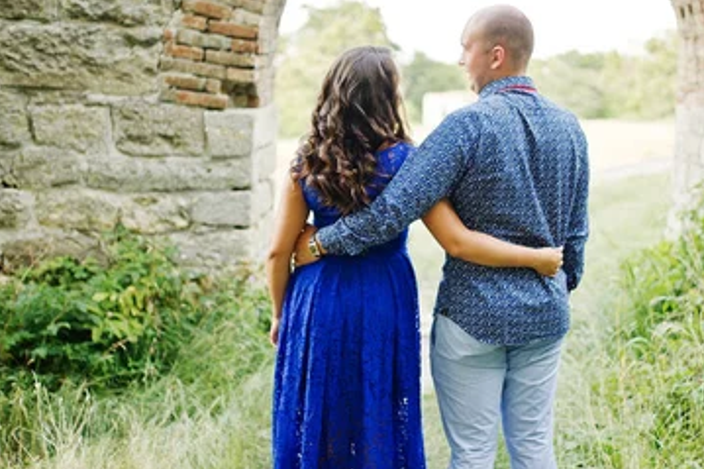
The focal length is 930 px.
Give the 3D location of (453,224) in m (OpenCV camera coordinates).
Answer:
(0.31, -0.03, 2.82)

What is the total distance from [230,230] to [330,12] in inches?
494

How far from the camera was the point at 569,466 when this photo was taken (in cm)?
395

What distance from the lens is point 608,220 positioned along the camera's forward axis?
32.6 ft

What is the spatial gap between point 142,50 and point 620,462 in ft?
11.0

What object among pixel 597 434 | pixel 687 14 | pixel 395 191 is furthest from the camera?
pixel 687 14

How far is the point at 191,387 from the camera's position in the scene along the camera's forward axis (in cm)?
475

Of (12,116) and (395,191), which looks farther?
(12,116)

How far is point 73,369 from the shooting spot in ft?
15.8

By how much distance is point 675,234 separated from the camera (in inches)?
235

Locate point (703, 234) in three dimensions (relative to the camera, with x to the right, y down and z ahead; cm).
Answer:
(201, 0, 515)

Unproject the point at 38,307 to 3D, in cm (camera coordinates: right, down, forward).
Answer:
(-160, 37, 492)

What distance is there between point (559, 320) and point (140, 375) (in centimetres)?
276

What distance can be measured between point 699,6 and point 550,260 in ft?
11.9

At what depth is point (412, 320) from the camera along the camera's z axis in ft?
9.96

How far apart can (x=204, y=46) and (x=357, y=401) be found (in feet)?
9.48

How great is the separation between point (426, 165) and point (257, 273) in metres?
2.93

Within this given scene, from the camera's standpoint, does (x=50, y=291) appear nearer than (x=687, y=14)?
Yes

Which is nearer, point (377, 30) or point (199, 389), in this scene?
point (199, 389)

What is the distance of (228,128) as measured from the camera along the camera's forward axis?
17.5 ft

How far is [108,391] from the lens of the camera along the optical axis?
4733mm

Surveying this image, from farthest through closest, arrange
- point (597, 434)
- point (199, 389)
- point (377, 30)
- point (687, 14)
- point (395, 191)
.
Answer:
point (377, 30) > point (687, 14) > point (199, 389) > point (597, 434) > point (395, 191)

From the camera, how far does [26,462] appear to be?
161 inches
